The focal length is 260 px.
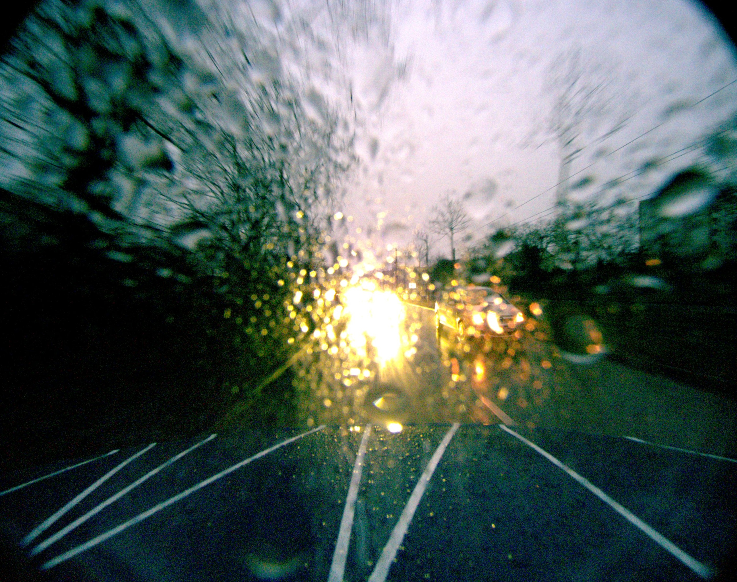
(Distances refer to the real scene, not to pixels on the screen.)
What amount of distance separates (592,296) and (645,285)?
398 centimetres

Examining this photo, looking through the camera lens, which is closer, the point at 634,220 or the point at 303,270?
the point at 303,270

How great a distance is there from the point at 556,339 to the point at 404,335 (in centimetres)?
458

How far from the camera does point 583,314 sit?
13.2 m

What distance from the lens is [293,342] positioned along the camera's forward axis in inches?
296

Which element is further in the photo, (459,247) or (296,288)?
(459,247)

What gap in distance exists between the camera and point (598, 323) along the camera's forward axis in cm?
1018

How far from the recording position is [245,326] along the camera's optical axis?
25.6 feet

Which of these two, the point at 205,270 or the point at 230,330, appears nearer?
the point at 230,330

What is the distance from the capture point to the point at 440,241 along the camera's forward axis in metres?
19.1

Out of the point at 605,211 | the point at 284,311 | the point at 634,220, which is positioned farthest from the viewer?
the point at 605,211

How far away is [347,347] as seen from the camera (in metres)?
7.83

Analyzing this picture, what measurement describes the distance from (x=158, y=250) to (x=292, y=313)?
18.6 ft

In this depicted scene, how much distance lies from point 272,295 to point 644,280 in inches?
1359

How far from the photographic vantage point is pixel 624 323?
9905 mm

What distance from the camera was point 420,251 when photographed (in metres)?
28.3

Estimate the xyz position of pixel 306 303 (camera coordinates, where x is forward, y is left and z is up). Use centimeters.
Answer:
(1797, 442, -64)

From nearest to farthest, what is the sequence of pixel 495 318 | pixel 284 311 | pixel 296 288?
1. pixel 495 318
2. pixel 284 311
3. pixel 296 288

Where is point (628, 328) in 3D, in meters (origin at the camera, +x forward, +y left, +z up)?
(8.91, -8.90, -1.17)

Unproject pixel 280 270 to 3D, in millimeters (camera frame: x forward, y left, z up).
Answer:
(21366, 7396, 1945)

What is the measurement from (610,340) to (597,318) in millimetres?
6294

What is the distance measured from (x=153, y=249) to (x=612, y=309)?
24.0 m

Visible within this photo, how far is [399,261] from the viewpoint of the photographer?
121ft
